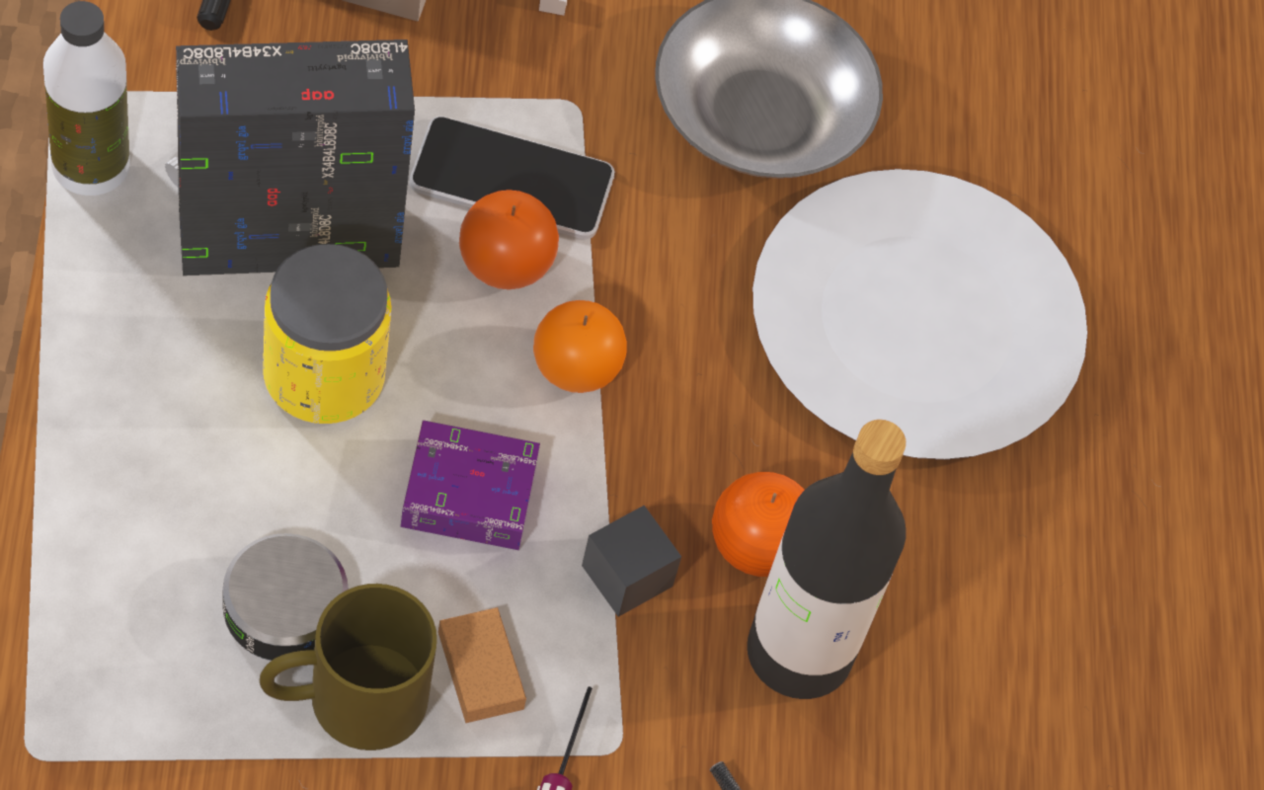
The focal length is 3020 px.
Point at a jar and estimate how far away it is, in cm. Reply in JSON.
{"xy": [326, 334], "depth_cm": 206.4}
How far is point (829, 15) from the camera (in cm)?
235.0
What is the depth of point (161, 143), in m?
2.263
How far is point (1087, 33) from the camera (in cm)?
242.3
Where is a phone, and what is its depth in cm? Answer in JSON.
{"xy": [512, 165], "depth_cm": 228.1}
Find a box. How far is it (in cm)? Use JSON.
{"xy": [482, 665], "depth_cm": 205.7}
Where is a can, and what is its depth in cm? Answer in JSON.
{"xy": [279, 593], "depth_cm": 204.9}
